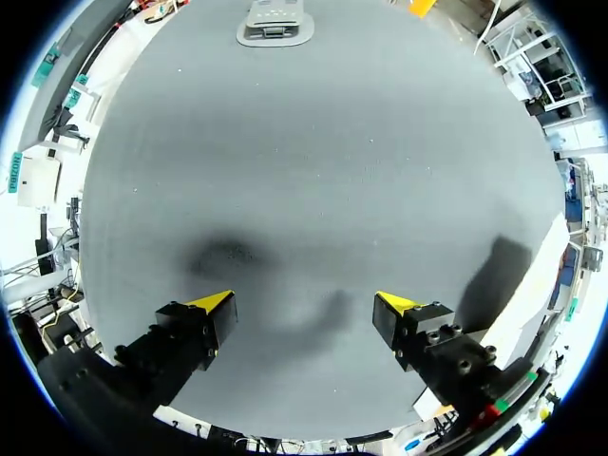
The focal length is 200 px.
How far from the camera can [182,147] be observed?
13.9 centimetres

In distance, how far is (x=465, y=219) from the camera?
0.162 meters

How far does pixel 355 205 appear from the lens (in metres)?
0.152

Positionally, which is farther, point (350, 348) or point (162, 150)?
point (350, 348)

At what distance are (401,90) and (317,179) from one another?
0.427ft

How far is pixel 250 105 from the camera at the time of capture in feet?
0.465

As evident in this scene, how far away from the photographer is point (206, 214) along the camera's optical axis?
0.144m

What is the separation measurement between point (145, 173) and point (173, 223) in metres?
0.059

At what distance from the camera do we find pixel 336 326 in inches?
6.16

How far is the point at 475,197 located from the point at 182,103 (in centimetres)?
31.4

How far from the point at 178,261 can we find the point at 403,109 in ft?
0.802

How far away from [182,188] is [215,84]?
0.101 m

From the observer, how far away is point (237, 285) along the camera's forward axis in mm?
148

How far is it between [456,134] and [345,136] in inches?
5.34

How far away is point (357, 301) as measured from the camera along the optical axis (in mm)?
156

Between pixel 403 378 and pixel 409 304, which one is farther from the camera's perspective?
pixel 403 378

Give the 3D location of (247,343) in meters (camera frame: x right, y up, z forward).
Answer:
(-0.052, -0.108, 0.152)

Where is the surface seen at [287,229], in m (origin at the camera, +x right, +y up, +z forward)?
(-0.014, -0.005, 0.149)

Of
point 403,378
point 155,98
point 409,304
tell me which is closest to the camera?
point 409,304

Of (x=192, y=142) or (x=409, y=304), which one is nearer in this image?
(x=409, y=304)

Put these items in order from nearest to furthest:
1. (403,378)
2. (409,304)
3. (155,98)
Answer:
(409,304) → (155,98) → (403,378)

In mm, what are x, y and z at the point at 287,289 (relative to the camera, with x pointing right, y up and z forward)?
(-14, -52, 151)

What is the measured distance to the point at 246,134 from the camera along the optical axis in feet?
0.469
